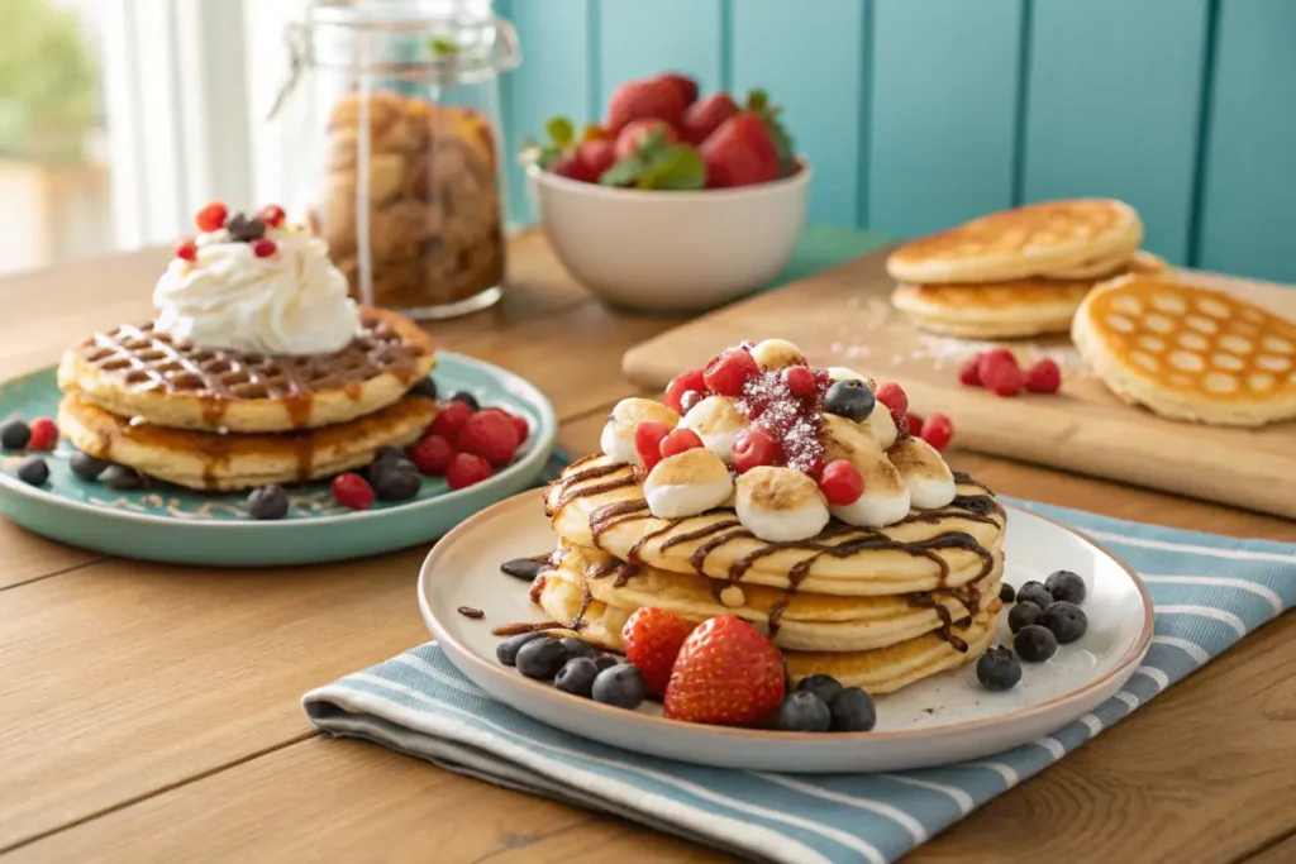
Query: Tell me the actual length of the white plate with pink rim near (901, 714).
A) 24 in B) 41 in C) 9 in D) 15 in
Result: C
Query: Which is farther from the spot the photo was taken from, the white ceramic bowl or the fresh strawberry near (725, 676)?
A) the white ceramic bowl B) the fresh strawberry
Result: A
Query: check: width of the fresh strawberry near (725, 676) < 0.7 in?
A) Yes B) No
Result: B
